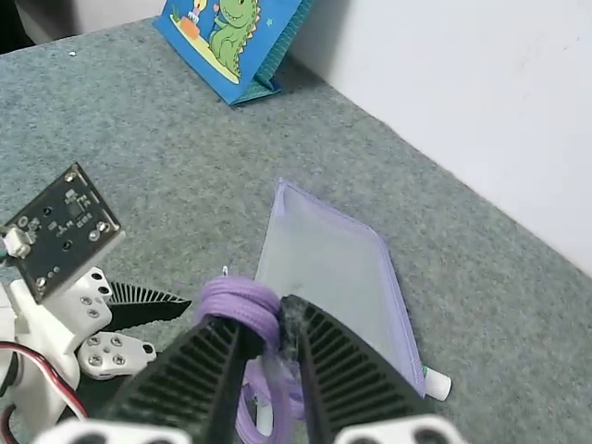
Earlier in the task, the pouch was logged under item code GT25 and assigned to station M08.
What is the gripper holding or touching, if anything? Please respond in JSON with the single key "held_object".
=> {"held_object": "purple cord"}
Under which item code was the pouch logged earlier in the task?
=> Item code GT25
Compare the depth of the spot at (320, 392) and the spot at (201, 105); which is closer to the camera?
=> spot at (320, 392)
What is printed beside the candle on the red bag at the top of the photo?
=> The bag is blue rather than red, and a green cartoon dinosaur is printed on it.
Checking: how far is the spot at (377, 51) from my camera right now? I need it in centimetres.
=> 52.1
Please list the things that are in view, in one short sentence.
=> In view are a robotic gripper, a second robotic device with a small circuit board, a looped cord, a translucent pouch, a small white cylindrical object, a colourful bag, a grey surface and a wall.
Need depth of the white wall near (462, 92) from the camera. I need it in centimetres.
=> 46.8
Compared with the spot at (110, 94), is the spot at (158, 40) farther from the camera?
=> yes
